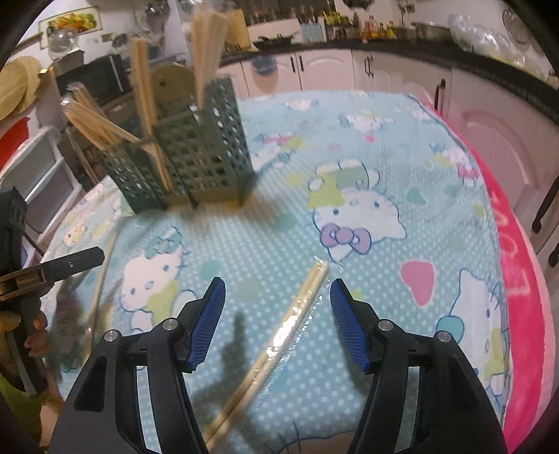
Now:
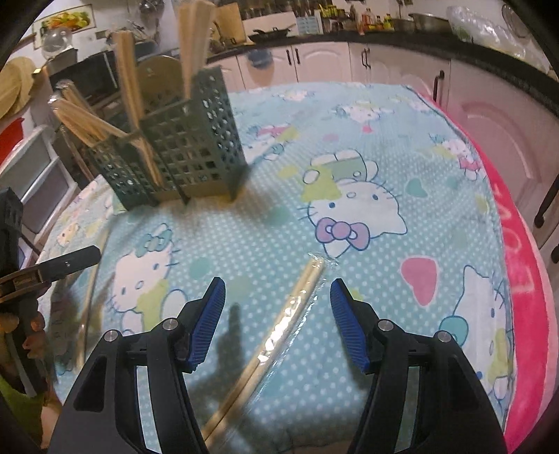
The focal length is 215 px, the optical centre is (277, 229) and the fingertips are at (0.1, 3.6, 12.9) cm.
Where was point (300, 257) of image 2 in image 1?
[305, 260]
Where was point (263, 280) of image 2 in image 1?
[271, 282]
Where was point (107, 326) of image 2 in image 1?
[115, 324]
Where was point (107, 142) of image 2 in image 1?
[118, 146]
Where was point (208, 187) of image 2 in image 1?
[217, 192]
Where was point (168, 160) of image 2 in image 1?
[179, 165]
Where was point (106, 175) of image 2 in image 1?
[115, 178]
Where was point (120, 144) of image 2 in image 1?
[132, 148]
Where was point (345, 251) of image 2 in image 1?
[348, 255]
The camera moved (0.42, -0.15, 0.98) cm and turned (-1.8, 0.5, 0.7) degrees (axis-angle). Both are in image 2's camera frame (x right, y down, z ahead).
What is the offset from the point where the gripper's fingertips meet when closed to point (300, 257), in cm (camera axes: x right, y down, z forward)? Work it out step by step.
Match in image 1: (305, 260)
Lens distortion: small
With the camera's turn undone = (305, 260) rotated by (1.8, -0.5, -0.7) degrees = (303, 253)
Disparity in y = 253 - 257 = -4 px, too small to triangulate
Estimated depth ≈ 14.7 cm
Right of the camera = (x - centre x) · depth / focal length = (300 - 277) · 14.7 / 215 = 1.6 cm
Down from the camera = (y - centre y) · depth / focal length = (257 - 229) · 14.7 / 215 = 1.9 cm
Offset = (right, down, depth) - fingertips = (1.6, 1.9, 14.7) - (0.1, 3.6, 12.9) = (1.5, -1.7, 1.8) cm
If I closed now, would that point be between the fingertips? no
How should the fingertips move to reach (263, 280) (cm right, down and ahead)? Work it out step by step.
Match in image 1: (271, 282)
Lens distortion: small
With the camera's turn undone = (271, 282) rotated by (1.8, -0.5, -0.7) degrees = (270, 275)
Disparity in x = 270 - 263 = 7 px, too small to triangulate
Estimated depth ≈ 14.0 cm
Right of the camera = (x - centre x) · depth / focal length = (263 - 277) · 14.0 / 215 = -0.9 cm
Down from the camera = (y - centre y) · depth / focal length = (280 - 229) · 14.0 / 215 = 3.3 cm
Offset = (right, down, depth) - fingertips = (-0.9, 3.3, 14.0) - (0.1, 3.6, 12.9) = (-1.0, -0.3, 1.1) cm
If I closed now, would that point be between the fingertips? maybe
